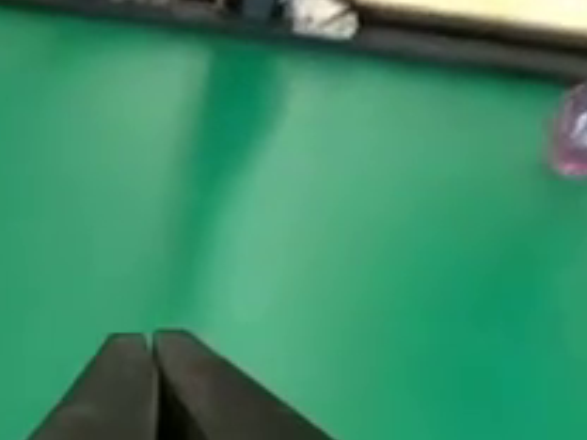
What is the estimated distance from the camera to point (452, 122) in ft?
2.61

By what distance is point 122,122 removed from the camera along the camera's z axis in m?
0.70

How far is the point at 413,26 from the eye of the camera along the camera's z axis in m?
0.88

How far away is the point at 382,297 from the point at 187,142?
188mm

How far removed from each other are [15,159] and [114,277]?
0.431ft

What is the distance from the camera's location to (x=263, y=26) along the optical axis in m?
0.82

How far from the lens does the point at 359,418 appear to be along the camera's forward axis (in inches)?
21.59

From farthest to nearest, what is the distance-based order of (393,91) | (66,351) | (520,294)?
(393,91) > (520,294) > (66,351)

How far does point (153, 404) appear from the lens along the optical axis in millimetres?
87

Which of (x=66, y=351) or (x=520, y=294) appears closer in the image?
(x=66, y=351)

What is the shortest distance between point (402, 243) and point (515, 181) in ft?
0.42

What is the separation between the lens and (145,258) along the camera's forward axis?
0.60m

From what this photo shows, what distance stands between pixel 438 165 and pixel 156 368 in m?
0.67

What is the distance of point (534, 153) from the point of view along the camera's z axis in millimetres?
784

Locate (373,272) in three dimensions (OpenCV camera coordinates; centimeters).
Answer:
(4.9, 3.5, 64.1)

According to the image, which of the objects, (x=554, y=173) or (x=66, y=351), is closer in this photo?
(x=66, y=351)

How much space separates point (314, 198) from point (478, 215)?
0.12 m

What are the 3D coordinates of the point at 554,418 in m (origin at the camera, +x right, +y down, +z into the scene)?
(0.145, 0.115, 0.585)

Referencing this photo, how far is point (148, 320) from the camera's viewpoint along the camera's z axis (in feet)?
1.84

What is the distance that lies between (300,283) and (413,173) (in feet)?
0.53

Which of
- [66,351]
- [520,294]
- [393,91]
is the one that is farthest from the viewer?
[393,91]

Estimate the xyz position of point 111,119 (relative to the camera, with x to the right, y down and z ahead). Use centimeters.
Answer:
(-14.0, -7.8, 70.0)
